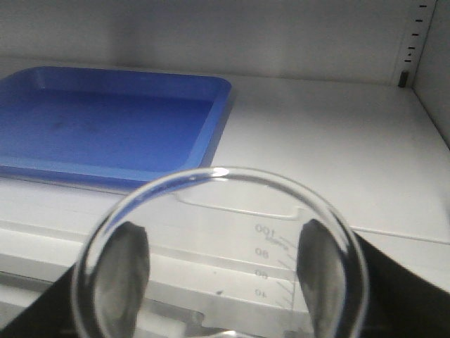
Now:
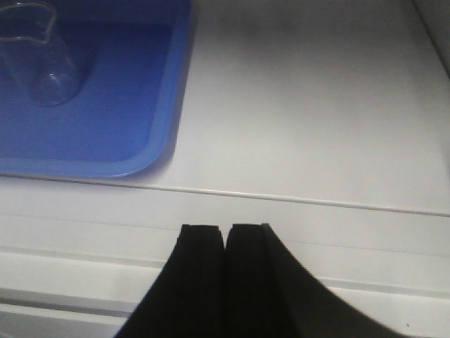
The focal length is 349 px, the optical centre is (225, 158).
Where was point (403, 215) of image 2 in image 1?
[403, 240]
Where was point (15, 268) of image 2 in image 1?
[64, 246]
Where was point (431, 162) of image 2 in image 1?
[430, 204]
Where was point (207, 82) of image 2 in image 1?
[238, 137]
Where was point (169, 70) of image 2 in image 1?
[208, 121]
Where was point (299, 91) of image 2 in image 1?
[314, 148]
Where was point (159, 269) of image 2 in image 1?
[182, 259]
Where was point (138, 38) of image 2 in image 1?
[185, 106]
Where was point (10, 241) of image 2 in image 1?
[65, 226]
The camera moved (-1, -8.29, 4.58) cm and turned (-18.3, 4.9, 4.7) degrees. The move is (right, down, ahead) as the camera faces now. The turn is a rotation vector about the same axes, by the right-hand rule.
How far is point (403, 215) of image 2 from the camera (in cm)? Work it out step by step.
Same point in image 1: (403, 240)
Lens distortion: small
With the camera's turn undone = (403, 240) rotated by (18.3, -4.9, -4.7) degrees = (366, 113)
Disparity in y = 113 − 215 = -102 px
Pixels from centre = 113 − 158 = -45 px
Depth = (focal length × move down − pixels from centre × move ahead) ÷ disparity = (349 × (-8.29) − (-45) × 4.58) ÷ (-102) = (-2893.21 − (-206.1)) ÷ (-102) = -2687.11 ÷ (-102) = 26.3 cm
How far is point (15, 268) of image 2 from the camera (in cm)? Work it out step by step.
Same point in image 1: (64, 246)
Lens distortion: small
With the camera's turn undone = (64, 246) rotated by (18.3, -4.9, -4.7) degrees = (36, 148)
Disparity in y = 148 − 268 = -120 px
Pixels from centre = 148 − 158 = -10 px
Depth = (focal length × move down − pixels from centre × move ahead) ÷ disparity = (349 × (-8.29) − (-10) × 4.58) ÷ (-120) = (-2893.21 − (-45.8)) ÷ (-120) = -2847.41 ÷ (-120) = 23.7 cm
